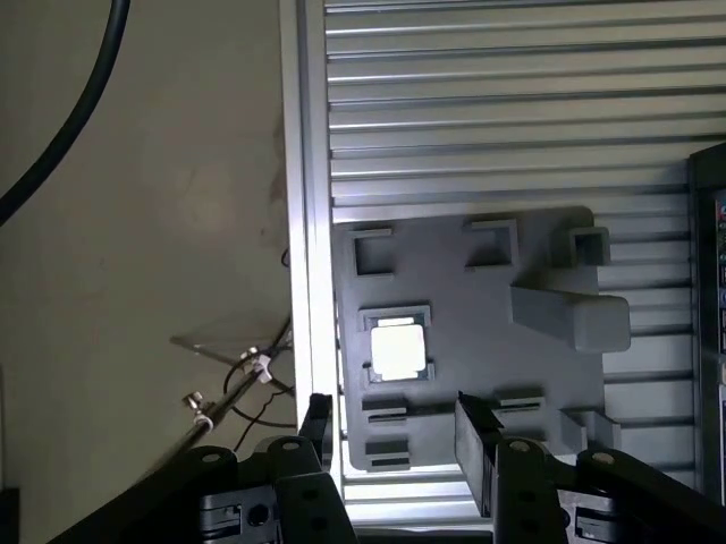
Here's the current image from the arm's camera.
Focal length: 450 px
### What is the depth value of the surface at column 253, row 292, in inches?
roughly 48.4 in

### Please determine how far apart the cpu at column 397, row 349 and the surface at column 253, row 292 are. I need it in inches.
roughly 36.8 in

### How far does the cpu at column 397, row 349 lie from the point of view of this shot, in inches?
roughly 13.9 in

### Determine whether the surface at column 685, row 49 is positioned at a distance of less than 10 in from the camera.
no

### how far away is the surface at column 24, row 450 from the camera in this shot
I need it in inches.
roughly 50.0 in

